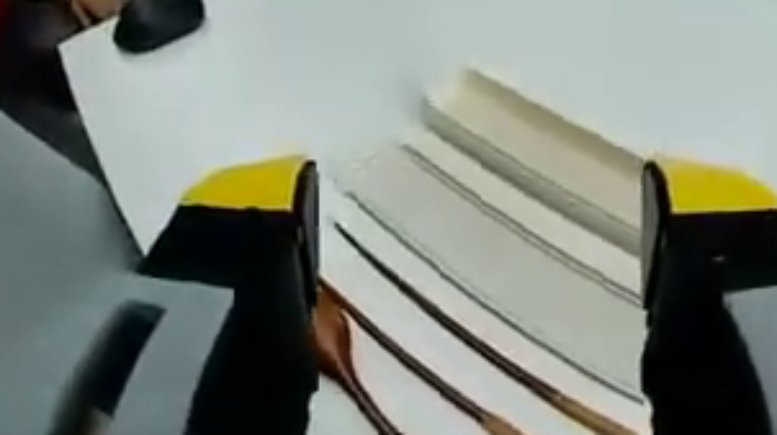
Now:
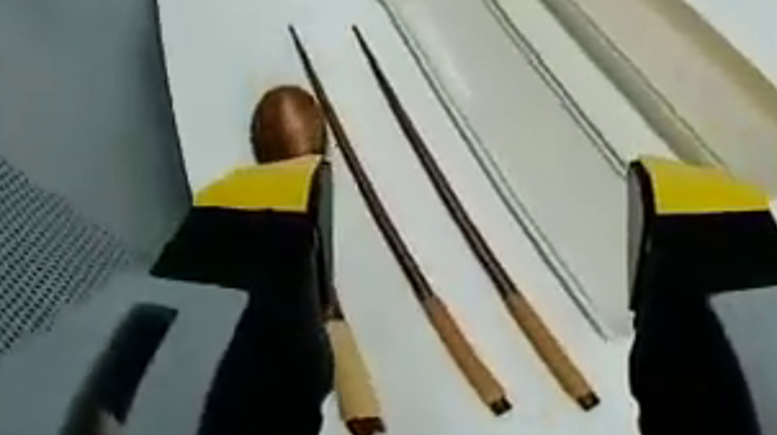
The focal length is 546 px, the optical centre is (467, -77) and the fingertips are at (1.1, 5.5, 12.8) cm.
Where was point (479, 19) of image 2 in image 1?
[439, 192]
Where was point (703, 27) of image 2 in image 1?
[628, 156]
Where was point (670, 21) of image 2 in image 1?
[597, 158]
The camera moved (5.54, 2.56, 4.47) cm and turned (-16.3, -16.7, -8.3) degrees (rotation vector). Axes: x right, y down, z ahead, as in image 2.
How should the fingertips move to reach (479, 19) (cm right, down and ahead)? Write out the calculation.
Same point in image 1: (439, 192)
Lens distortion: too large to triangulate
Depth ≈ 30.7 cm
Right of the camera = (x − centre x) × depth ÷ focal length = (479 − 467) × 30.7 ÷ 546 = 0.7 cm
Down from the camera = (y − centre y) × depth ÷ focal length = (19 − (-77)) × 30.7 ÷ 546 = 5.4 cm
From the fingertips = (right, down, depth) − fingertips = (0.7, 5.4, 30.7) − (1.1, 5.5, 12.8) = (-0.4, -0.1, 17.9) cm
Would the fingertips close on that exact spot? no
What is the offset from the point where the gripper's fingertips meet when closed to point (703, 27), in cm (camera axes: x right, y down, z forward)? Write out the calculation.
Same point in image 1: (628, 156)
Lens distortion: too large to triangulate
Depth ≈ 26.0 cm
Right of the camera ≈ 12.2 cm
Down from the camera ≈ 5.4 cm
From the fingertips = (right, down, depth) − fingertips = (12.2, 5.4, 26.0) − (1.1, 5.5, 12.8) = (11.1, -0.1, 13.2) cm
Would the fingertips close on that exact spot? no
